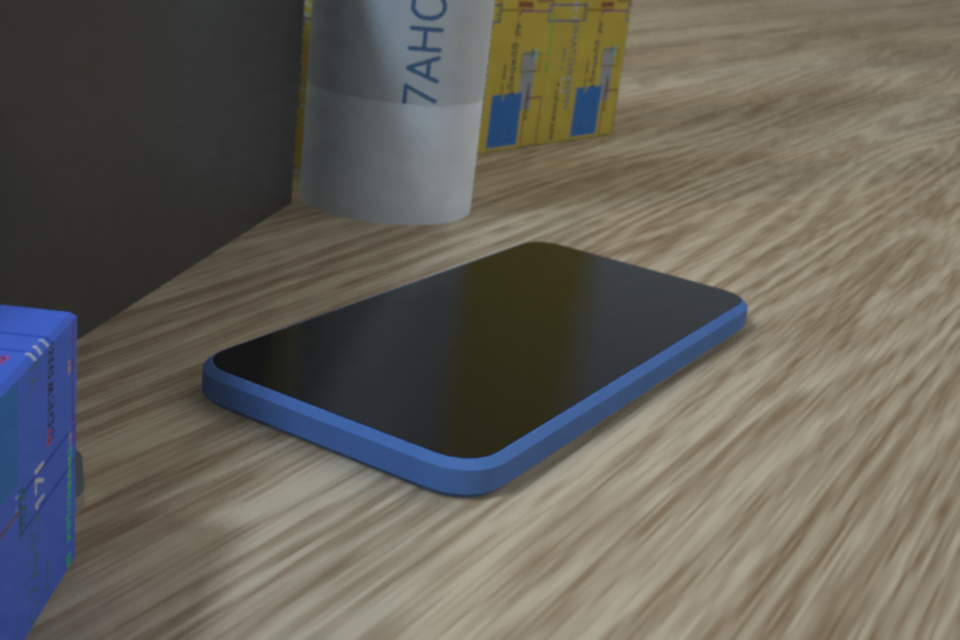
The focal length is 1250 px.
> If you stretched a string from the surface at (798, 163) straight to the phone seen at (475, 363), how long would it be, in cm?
36.2
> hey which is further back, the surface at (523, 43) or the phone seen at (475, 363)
surface at (523, 43)
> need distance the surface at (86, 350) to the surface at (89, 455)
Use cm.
5.3
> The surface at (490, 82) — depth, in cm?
52.3
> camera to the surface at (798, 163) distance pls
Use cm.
59.7
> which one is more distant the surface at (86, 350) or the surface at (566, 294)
surface at (566, 294)
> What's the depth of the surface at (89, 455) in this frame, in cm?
23.5
